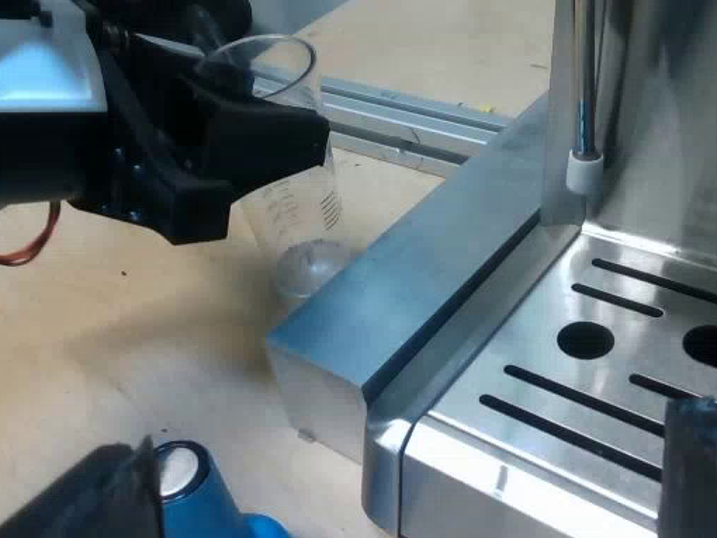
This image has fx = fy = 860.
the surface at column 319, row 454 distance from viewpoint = 343 mm.
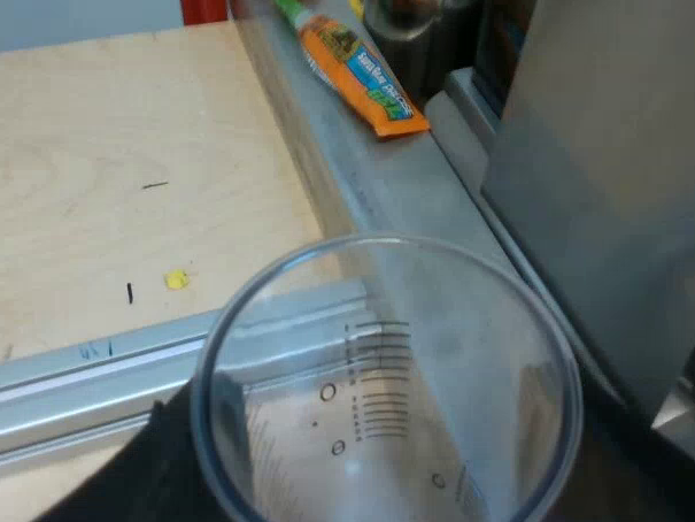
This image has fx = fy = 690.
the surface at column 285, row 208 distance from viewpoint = 346 mm.
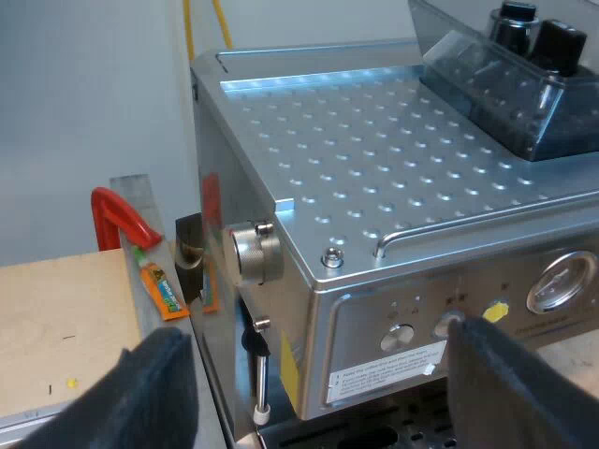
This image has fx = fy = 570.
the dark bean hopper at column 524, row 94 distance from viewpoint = 330 mm.
